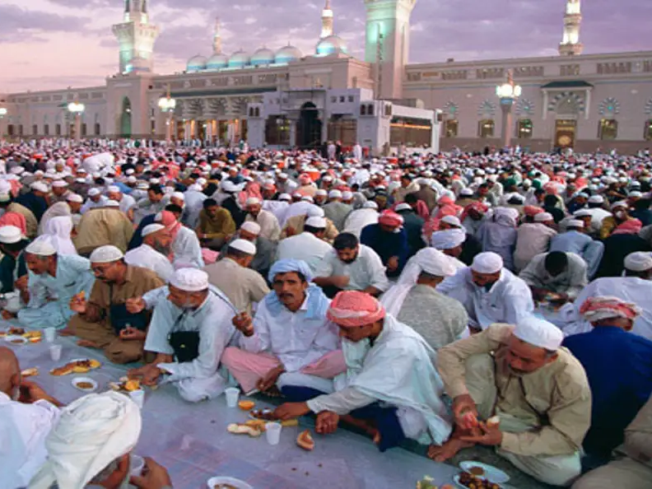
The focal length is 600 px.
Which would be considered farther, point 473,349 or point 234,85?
point 234,85

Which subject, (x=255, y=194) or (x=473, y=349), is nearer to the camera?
(x=473, y=349)

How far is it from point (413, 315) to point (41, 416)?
214 cm

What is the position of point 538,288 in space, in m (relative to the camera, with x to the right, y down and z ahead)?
(1.91, 0.40, 5.56)

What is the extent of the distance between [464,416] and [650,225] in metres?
5.07

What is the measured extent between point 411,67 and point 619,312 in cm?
3730

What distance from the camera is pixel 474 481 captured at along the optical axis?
8.93 feet

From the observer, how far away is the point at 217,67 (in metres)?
46.1

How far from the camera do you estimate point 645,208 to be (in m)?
7.60

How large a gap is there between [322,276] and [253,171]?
27.0 ft

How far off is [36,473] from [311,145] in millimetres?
26151

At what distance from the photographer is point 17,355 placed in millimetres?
3925

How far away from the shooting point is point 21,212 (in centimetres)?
648

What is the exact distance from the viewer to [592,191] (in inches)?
400

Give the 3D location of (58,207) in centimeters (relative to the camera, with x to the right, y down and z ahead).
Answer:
(-305, -42, 658)

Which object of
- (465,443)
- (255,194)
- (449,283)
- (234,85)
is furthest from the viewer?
(234,85)

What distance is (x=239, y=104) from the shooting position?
39569 millimetres

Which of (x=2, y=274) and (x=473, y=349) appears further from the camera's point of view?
(x=2, y=274)

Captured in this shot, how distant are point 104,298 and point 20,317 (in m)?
0.96

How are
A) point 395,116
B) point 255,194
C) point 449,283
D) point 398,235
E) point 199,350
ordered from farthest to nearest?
point 395,116, point 255,194, point 398,235, point 449,283, point 199,350

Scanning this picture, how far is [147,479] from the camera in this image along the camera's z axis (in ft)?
7.00

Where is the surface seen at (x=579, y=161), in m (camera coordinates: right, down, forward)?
(8.28, -2.72, 20.37)

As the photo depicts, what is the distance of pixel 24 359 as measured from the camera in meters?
3.91
